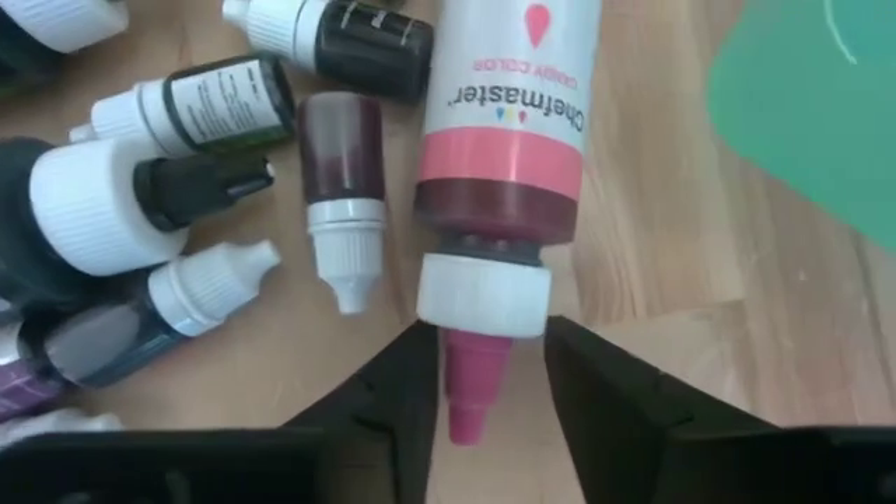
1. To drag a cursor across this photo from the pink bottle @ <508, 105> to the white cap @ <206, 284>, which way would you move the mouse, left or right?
left
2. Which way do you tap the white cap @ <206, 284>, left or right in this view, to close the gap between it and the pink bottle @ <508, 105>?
right
